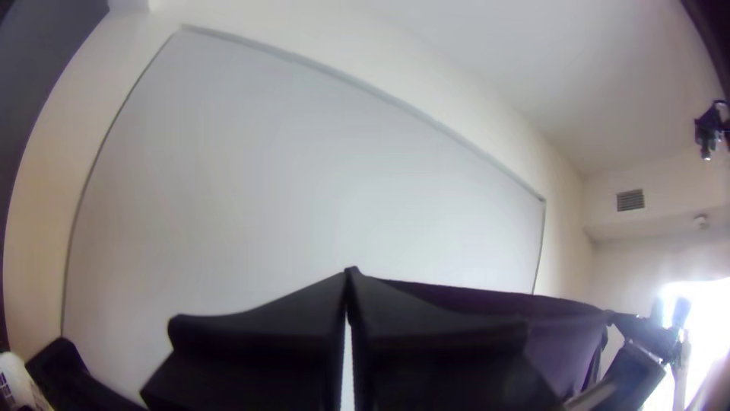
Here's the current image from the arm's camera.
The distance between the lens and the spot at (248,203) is 69.9cm.
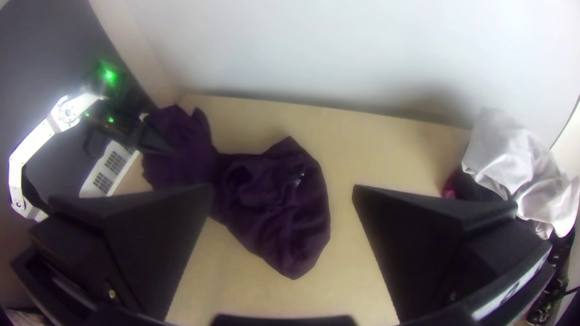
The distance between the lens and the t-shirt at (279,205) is 42.5cm.
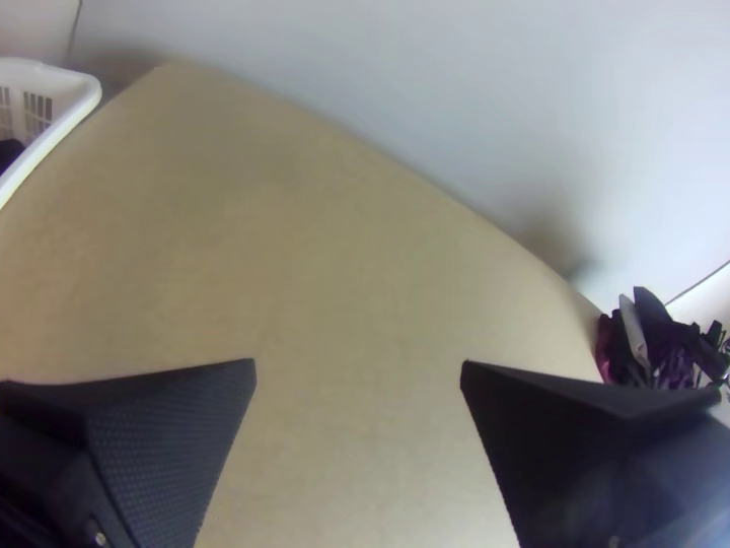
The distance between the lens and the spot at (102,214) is 25.0cm.
